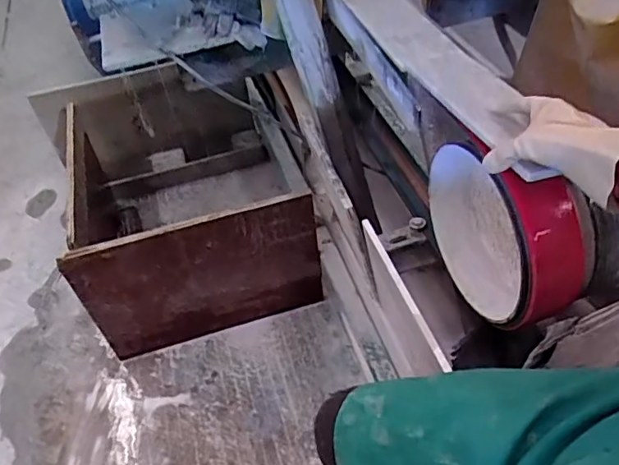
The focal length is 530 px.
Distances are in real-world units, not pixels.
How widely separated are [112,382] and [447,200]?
994mm

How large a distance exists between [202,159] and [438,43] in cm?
119.7

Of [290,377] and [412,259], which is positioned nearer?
[412,259]

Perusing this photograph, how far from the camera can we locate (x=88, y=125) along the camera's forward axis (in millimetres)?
1795

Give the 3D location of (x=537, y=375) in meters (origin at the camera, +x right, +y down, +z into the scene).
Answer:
(0.223, 0.140, 0.523)

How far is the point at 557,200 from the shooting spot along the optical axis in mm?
679

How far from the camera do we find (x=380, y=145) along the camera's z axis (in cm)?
117.6

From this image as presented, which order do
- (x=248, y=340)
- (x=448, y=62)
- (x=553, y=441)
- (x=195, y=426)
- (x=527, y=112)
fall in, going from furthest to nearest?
(x=248, y=340)
(x=195, y=426)
(x=448, y=62)
(x=527, y=112)
(x=553, y=441)

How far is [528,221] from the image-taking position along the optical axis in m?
0.689

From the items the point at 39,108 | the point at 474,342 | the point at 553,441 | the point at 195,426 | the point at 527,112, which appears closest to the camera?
the point at 553,441

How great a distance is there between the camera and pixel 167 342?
4.687ft

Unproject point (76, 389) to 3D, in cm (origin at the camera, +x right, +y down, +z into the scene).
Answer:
(-59.9, 40.4, 137.3)

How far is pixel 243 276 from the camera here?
1326 mm

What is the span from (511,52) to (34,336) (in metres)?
1.878

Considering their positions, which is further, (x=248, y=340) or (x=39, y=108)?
(x=39, y=108)

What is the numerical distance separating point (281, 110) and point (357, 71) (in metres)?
0.347

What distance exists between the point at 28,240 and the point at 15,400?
1.951 ft

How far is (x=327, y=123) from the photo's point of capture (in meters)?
1.159

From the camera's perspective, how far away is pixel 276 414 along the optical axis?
1.267m

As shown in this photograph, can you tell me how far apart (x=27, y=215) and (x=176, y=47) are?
42.29 inches

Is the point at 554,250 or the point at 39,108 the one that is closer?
the point at 554,250

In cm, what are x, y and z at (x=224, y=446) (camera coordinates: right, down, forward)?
(-19.5, 49.2, 122.7)

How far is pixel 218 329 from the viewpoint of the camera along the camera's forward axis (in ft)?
4.681
